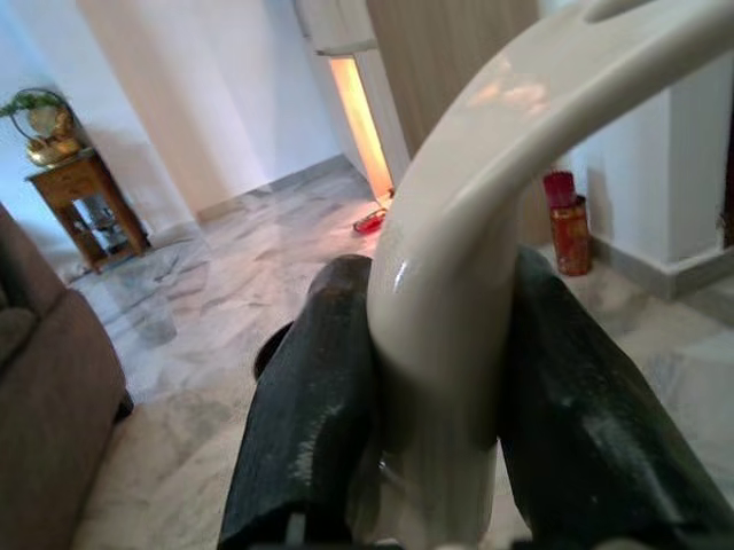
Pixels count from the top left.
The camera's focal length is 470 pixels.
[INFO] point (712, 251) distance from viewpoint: 107.6 cm.
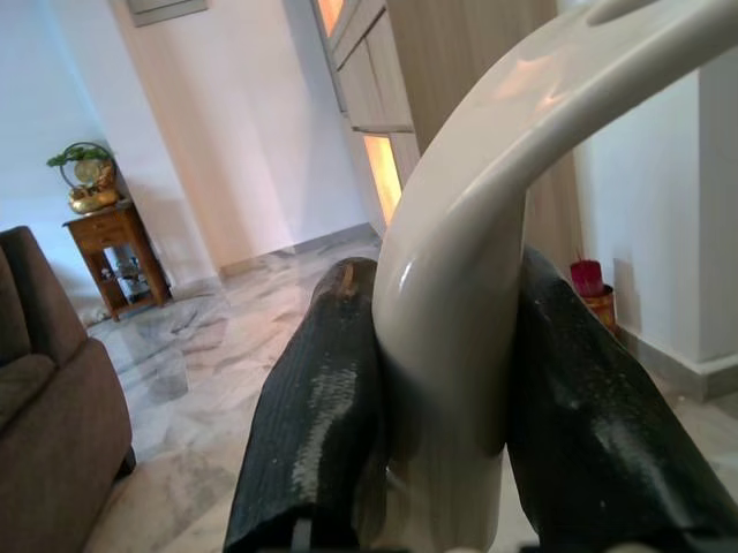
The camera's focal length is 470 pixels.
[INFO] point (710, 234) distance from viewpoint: 94.5 cm.
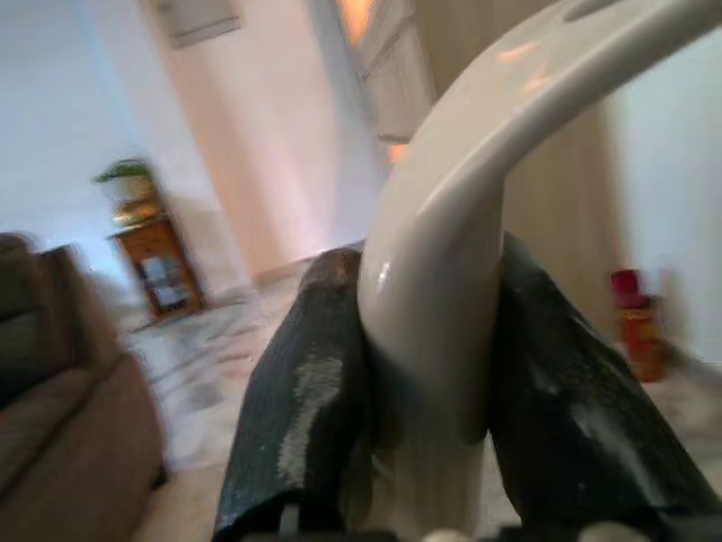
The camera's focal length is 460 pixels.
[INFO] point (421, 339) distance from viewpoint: 6.4 cm.
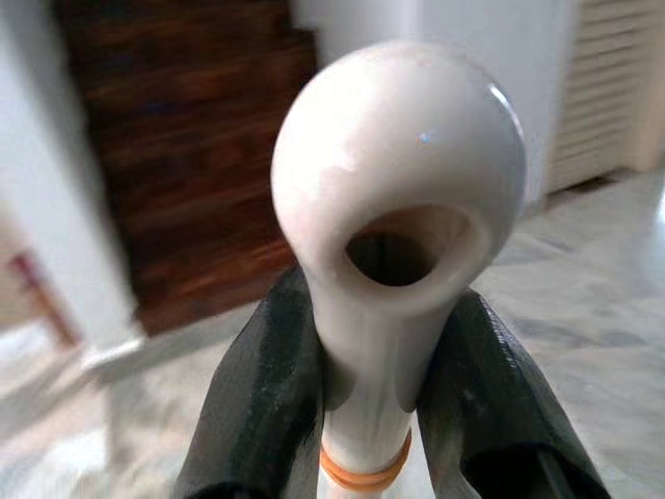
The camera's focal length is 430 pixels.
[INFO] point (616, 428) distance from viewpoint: 83.1 cm.
